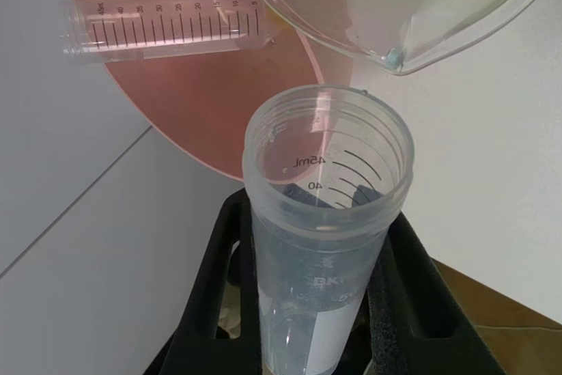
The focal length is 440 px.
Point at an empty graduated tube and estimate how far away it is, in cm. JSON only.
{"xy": [167, 29], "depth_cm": 21.8}
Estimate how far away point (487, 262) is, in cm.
31.9
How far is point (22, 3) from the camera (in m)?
0.263
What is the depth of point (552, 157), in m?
0.225
